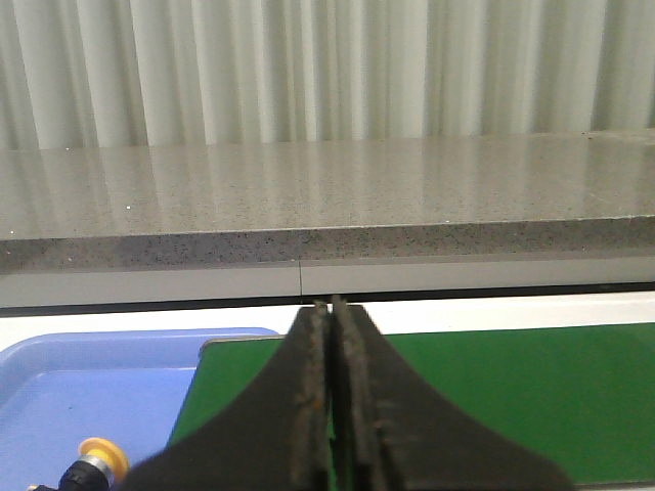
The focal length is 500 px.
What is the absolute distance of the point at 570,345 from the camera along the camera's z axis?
372 mm

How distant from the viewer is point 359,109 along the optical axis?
1.095m

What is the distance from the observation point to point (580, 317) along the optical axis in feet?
1.727

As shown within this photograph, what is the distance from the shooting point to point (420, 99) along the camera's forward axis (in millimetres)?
1055

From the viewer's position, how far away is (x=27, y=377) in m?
0.465

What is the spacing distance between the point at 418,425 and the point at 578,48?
1140 millimetres

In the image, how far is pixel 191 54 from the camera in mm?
1094

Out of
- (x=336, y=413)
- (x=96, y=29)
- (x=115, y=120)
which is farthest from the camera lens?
(x=115, y=120)

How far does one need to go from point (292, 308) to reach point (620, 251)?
38.6cm

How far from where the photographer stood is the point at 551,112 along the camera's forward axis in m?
1.083

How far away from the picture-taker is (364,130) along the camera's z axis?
110.7 centimetres

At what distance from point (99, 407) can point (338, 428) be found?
15.80 inches

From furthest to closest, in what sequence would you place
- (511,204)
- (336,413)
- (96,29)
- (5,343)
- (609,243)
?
1. (96,29)
2. (511,204)
3. (609,243)
4. (5,343)
5. (336,413)

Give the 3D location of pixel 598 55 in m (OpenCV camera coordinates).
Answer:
(0.538, -0.333, 1.010)

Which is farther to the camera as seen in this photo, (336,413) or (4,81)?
(4,81)

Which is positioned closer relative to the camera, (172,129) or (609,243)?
(609,243)

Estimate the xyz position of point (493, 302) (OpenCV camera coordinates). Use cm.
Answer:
(18.8, 9.1, 57.4)

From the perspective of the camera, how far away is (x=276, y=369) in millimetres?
85

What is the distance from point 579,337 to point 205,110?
0.927m

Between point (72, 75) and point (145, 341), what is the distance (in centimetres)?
86.6

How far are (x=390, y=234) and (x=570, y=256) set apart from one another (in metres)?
0.211

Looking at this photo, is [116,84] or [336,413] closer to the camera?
[336,413]

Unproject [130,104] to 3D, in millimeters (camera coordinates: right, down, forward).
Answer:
(-446, -266, 1138)
